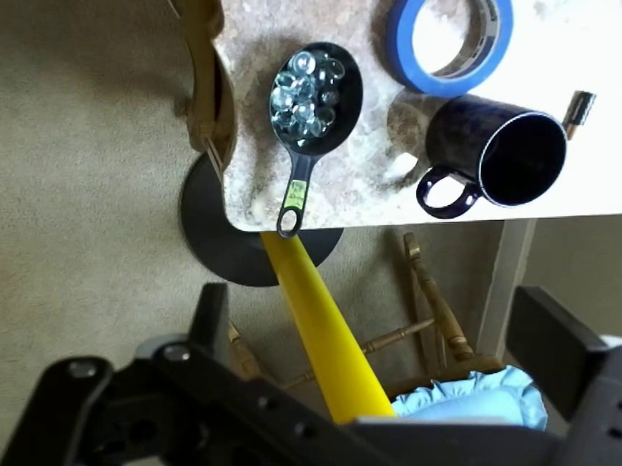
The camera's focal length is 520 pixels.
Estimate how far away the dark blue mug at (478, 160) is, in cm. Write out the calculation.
Actual size ≈ 11.7 cm
Edge pixels: (425, 151), (559, 174)
Apparent size = sqrt((559 - 425)^2 + (174 - 151)^2) = 136 px
Distance = focal length * actual size / apparent size = 520 * 11.7 / 136 = 44.7 cm
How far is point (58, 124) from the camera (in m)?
0.964
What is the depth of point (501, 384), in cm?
82.3
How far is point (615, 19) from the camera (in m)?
0.498
